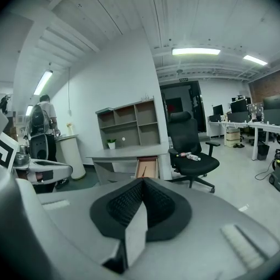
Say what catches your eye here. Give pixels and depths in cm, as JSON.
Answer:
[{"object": "open drawer", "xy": [148, 167], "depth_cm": 77.7}]

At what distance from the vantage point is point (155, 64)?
6.129ft

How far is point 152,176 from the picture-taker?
70.8 cm

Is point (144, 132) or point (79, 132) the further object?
point (79, 132)

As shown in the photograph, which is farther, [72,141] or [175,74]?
[175,74]

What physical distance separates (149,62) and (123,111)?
31.83 inches

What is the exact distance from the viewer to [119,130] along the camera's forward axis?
4.045 feet

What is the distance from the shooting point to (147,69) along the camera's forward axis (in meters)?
0.926

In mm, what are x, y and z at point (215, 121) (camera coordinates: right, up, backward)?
(2552, 625, -2161)

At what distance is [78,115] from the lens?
1424mm

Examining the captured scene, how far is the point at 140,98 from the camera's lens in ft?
3.422

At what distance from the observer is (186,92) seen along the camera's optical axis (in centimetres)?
309.2

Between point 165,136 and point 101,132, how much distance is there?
94.2cm

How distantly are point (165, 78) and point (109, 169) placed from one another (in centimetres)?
340.7

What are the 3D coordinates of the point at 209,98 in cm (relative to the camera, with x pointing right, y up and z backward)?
(272.4, 162.2, -244.2)

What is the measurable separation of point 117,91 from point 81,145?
1306 millimetres

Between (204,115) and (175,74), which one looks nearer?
(175,74)

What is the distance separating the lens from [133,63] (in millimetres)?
954
